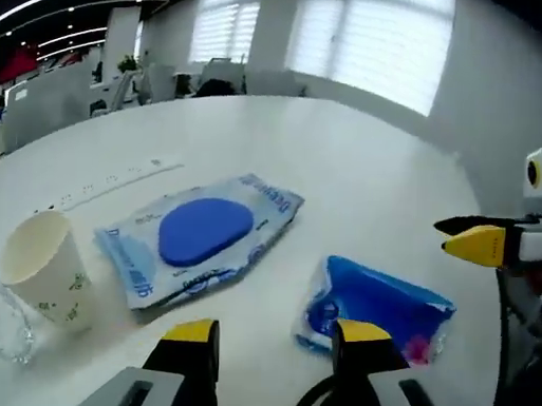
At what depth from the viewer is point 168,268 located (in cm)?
18.2

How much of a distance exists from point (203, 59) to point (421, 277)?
4.65 m

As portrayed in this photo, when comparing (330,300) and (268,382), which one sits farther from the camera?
(330,300)

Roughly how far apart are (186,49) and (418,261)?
16.960 feet

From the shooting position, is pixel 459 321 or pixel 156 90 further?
pixel 156 90

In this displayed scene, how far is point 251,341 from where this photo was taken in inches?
5.92

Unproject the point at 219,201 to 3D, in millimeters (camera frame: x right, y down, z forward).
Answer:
(-62, -2, 263)

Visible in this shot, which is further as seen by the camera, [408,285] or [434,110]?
[434,110]

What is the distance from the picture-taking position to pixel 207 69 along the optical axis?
85.83 inches

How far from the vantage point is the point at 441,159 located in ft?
2.48

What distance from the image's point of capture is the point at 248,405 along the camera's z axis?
0.11 m

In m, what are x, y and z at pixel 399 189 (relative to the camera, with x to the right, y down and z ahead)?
(0.266, -0.032, 0.410)

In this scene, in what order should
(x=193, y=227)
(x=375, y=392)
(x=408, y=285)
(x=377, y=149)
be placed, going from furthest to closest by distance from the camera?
(x=377, y=149) → (x=193, y=227) → (x=408, y=285) → (x=375, y=392)

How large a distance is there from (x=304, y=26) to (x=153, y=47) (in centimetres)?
414.2

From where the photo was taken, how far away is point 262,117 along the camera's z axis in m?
0.67

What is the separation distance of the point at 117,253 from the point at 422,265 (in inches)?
13.93

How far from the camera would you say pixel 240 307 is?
0.17m

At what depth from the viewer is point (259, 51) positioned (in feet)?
9.07

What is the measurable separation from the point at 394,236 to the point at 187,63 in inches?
196.58

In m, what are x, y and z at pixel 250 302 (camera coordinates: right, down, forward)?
(-0.018, 0.085, 0.180)

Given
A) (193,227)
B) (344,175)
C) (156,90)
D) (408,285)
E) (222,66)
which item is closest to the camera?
(408,285)

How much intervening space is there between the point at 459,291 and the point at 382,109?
2.25 meters

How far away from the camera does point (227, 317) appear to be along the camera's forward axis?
0.16 meters
